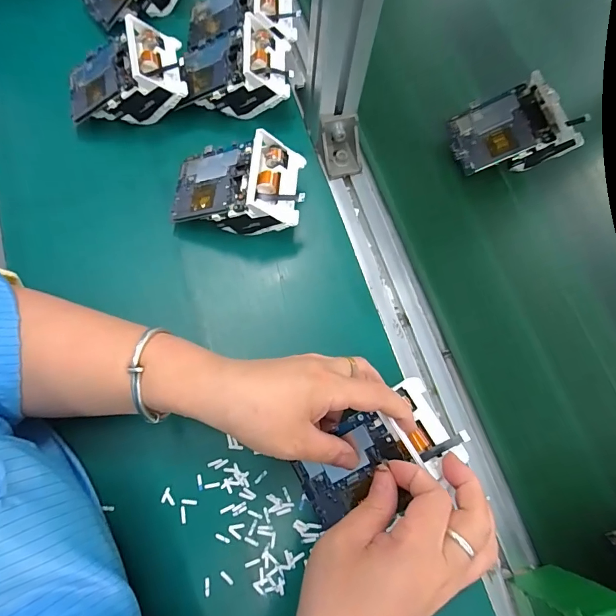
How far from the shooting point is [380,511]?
24.1cm

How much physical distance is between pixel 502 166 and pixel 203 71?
0.32 metres

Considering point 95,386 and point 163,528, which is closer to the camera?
point 95,386

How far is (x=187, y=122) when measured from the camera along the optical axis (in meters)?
0.41

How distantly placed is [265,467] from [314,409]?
9.5 centimetres

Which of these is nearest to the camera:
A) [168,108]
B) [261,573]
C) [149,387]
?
[149,387]

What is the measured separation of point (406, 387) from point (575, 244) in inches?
64.15

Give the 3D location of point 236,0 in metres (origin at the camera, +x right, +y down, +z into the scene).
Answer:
(-0.072, -0.309, 0.401)

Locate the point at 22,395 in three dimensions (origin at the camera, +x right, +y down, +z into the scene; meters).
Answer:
(-0.179, 0.055, 0.250)

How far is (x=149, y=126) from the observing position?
406 millimetres

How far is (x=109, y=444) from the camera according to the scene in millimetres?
312

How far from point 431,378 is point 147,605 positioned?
10.93 inches

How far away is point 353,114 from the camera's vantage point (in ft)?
1.22

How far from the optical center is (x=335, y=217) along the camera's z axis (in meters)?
0.39

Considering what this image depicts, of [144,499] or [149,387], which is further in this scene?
[144,499]

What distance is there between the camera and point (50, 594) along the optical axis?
0.18 m

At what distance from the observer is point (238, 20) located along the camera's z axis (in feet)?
1.29

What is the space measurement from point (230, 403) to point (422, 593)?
0.467 ft

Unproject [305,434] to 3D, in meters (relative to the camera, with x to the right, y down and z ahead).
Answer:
(-0.002, 0.079, 0.250)

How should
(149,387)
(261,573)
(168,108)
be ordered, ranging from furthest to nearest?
(168,108) → (261,573) → (149,387)

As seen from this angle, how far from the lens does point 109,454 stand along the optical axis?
1.017ft

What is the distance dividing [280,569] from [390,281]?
25.5 centimetres
